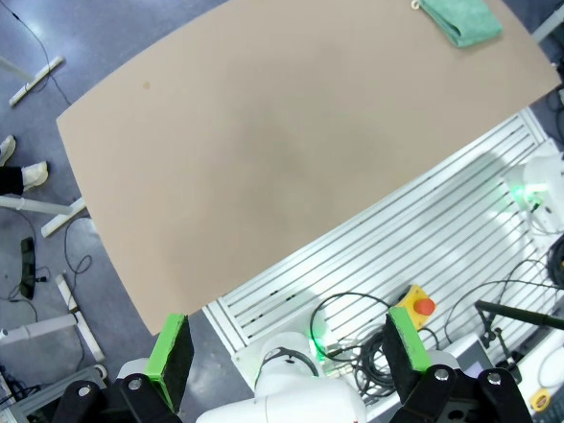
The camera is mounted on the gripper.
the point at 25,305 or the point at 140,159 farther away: the point at 25,305
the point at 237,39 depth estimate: 73 cm
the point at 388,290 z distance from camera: 79 cm
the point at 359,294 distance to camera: 79 cm
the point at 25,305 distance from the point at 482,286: 225 cm
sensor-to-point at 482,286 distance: 77 cm
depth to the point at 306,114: 70 cm
